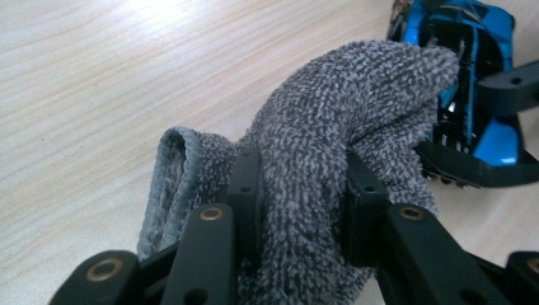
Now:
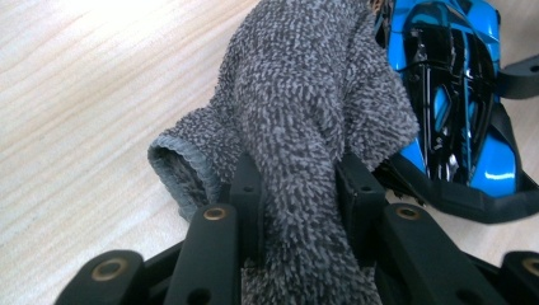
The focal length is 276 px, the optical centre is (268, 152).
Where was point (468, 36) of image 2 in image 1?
[478, 30]
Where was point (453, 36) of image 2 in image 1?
[463, 31]
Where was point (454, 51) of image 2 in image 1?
[463, 44]
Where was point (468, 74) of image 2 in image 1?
[475, 61]
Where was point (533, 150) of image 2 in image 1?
out of view
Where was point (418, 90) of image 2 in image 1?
hidden
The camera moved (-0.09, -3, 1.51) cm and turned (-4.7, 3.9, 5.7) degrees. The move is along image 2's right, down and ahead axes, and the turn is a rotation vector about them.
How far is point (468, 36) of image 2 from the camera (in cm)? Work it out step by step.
Same point in image 1: (478, 30)
Lens distortion: small
Corrected for the turn = (478, 30) rotated by (4.7, -3.9, -5.7) degrees = (444, -11)
Parallax in y = -11 - 36 = -47 px
Pixels from centre = -11 - 152 = -163 px
Depth = (focal length · move down - pixels from centre · move ahead) / parallax = (276 · (-3) - (-163) · 1.51) / (-47) = (-828 - (-246.13)) / (-47) = -581.87 / (-47) = 12.4 cm
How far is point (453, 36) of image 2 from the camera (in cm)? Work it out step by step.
Same point in image 1: (463, 31)
Lens distortion: small
Corrected for the turn = (463, 31) rotated by (4.7, -3.9, -5.7) degrees = (430, -9)
Parallax in y = -9 - 36 = -45 px
Pixels from centre = -9 - 152 = -161 px
Depth = (focal length · move down - pixels from centre · move ahead) / parallax = (276 · (-3) - (-161) · 1.51) / (-45) = (-828 - (-243.11)) / (-45) = -584.89 / (-45) = 13.0 cm
